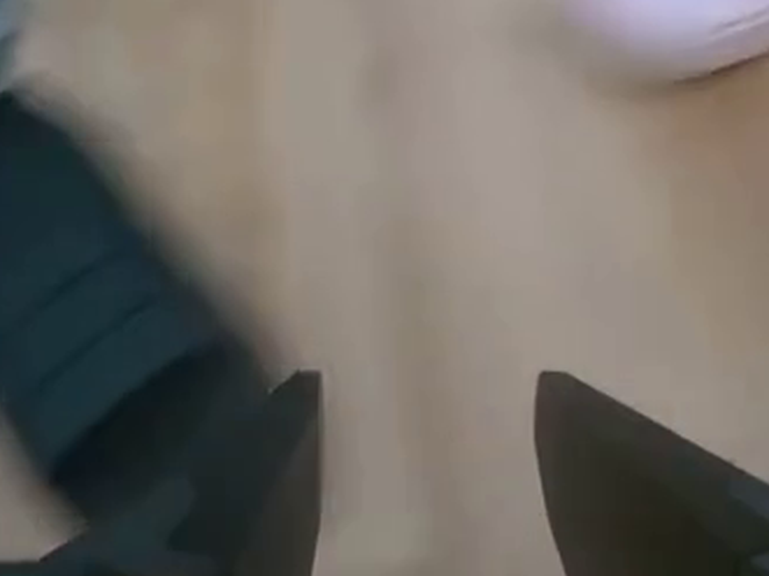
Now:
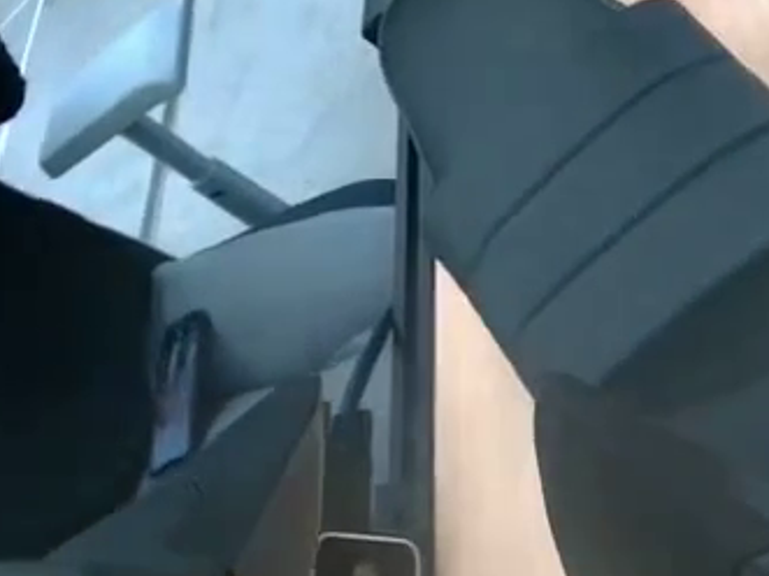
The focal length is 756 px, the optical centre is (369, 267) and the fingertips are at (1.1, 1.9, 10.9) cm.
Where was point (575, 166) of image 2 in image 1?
[67, 297]
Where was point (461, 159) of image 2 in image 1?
out of view
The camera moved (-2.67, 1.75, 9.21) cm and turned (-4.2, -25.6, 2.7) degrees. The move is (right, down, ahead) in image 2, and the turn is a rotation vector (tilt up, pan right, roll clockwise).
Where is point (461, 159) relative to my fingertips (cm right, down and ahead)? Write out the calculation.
Same point in image 1: out of view, so can't triangulate
Depth by eye ≈ 21.4 cm
Right of the camera = (x - centre x) × depth / focal length = (461 - 369) × 21.4 / 756 = 2.6 cm
Down from the camera = (y - centre y) × depth / focal length = (159 - 267) × 21.4 / 756 = -3.1 cm
Offset = (right, down, depth) - fingertips = (2.6, -3.1, 21.4) - (1.1, 1.9, 10.9) = (1.5, -5.0, 10.5) cm
Between the fingers? no
